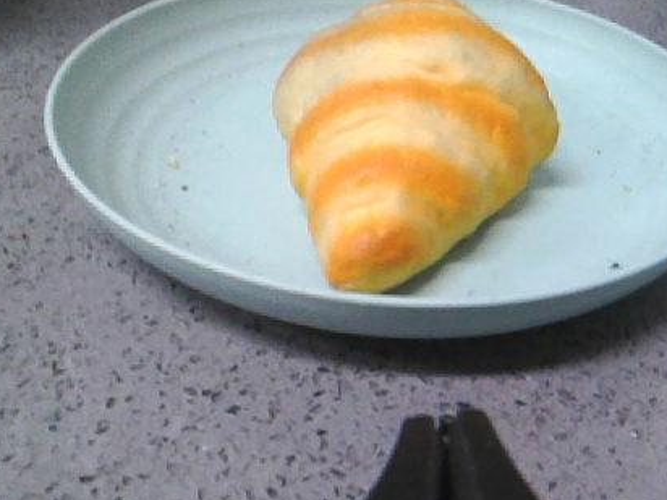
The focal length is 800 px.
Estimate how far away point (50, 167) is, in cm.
23.8
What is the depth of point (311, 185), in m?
0.21
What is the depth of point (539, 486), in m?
0.17
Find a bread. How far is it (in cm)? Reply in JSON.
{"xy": [418, 122], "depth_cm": 20.5}
